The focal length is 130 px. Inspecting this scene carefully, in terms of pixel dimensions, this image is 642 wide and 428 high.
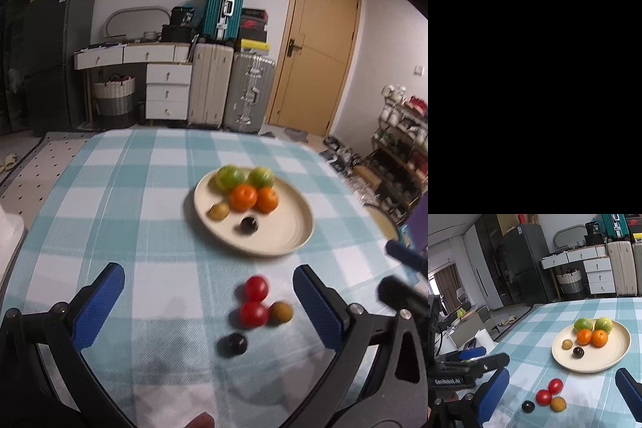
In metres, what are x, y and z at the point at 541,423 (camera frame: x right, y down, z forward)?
(0.002, 0.181, 0.177)

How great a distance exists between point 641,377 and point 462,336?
1.339m

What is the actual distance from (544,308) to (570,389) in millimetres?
508

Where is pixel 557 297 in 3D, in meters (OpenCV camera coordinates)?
(0.418, -0.444, 2.376)

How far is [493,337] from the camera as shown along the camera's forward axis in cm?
183.1

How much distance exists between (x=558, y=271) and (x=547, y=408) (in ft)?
7.622

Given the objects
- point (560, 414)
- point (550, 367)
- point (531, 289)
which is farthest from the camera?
point (531, 289)

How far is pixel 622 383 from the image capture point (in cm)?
7.7

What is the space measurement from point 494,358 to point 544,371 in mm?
180

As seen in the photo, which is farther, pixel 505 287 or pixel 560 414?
pixel 505 287

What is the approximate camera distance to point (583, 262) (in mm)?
1563

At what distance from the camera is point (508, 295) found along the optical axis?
3197 mm

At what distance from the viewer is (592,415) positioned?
15.4cm

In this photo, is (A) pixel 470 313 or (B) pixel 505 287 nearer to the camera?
(A) pixel 470 313

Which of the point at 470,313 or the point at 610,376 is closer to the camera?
the point at 610,376

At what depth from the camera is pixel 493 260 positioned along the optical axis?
2.818 meters

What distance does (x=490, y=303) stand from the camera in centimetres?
382.5

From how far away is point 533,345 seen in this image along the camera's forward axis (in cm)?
41.3

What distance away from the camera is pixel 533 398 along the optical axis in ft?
0.770

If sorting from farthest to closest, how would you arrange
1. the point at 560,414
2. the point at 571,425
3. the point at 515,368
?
1. the point at 515,368
2. the point at 560,414
3. the point at 571,425

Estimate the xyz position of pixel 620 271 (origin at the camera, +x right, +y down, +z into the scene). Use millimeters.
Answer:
(1052, -679, 1304)

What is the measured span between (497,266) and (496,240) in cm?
67.0

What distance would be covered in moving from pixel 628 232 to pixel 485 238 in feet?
9.873
